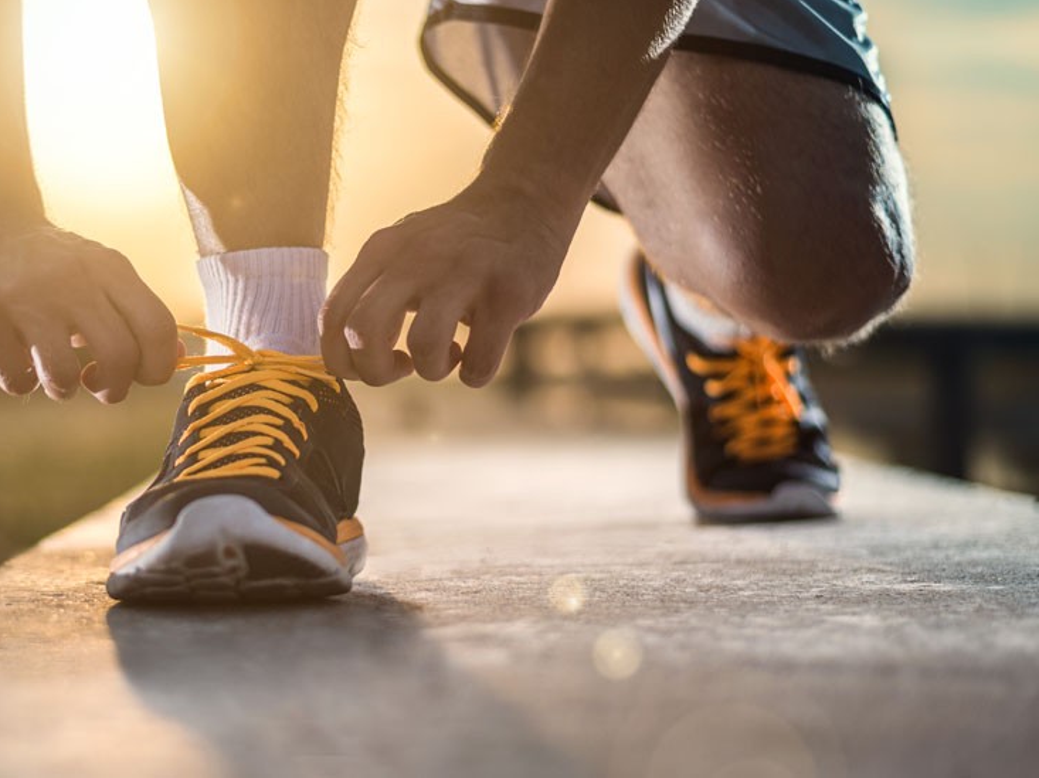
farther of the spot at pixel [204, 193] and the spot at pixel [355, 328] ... The spot at pixel [204, 193].
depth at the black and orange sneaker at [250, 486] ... 94 centimetres.
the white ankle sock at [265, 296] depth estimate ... 106 centimetres.
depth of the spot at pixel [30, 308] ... 92 centimetres.
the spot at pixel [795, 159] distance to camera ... 129 centimetres.
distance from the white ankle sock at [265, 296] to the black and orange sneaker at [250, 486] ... 15 centimetres.
